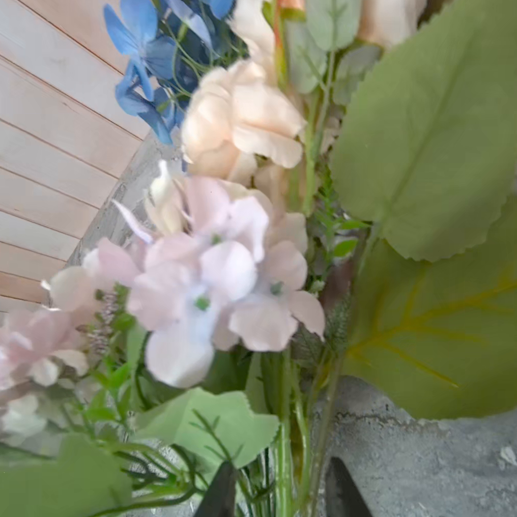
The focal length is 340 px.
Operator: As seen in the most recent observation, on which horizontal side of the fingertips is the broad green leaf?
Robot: right
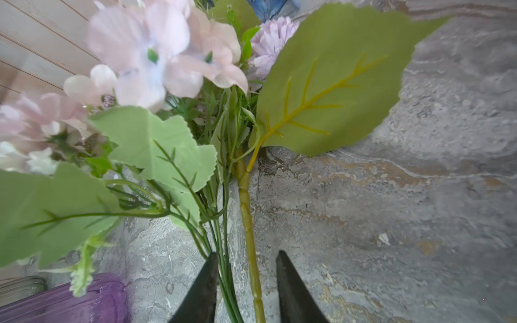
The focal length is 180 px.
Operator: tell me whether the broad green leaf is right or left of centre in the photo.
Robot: left
